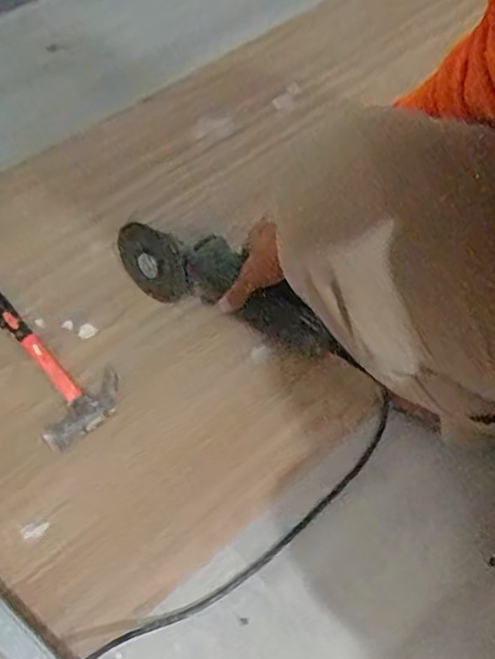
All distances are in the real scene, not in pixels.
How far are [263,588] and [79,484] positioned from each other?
0.752 feet

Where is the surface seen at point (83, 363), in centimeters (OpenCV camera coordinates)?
(-18.4, 4.3, 77.0)

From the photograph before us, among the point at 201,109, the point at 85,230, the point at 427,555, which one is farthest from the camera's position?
the point at 201,109

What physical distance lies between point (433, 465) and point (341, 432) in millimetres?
107

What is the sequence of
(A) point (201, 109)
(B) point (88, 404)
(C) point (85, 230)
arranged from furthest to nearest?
(A) point (201, 109) → (C) point (85, 230) → (B) point (88, 404)

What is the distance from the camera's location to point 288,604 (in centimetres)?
61.0

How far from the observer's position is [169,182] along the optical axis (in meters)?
0.934

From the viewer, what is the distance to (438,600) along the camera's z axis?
0.600 m

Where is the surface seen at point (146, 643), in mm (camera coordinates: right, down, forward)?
(-94, 295, 584)

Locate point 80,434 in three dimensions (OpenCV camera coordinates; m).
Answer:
(-0.178, 0.117, 0.717)

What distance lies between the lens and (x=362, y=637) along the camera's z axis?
1.938 feet

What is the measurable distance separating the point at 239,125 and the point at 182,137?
0.085 meters

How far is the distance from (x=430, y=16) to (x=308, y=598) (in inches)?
38.78

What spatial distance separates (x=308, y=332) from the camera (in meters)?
0.746

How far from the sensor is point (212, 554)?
0.638 meters

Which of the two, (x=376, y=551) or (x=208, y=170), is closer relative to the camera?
(x=376, y=551)

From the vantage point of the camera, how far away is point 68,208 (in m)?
0.913

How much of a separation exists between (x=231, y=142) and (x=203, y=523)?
55.5 centimetres

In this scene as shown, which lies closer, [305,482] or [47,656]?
[47,656]

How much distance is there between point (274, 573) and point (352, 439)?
16.8cm

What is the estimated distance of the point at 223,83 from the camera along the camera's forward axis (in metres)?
1.027

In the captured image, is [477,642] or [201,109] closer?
[477,642]

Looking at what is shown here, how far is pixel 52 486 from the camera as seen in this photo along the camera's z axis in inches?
27.56
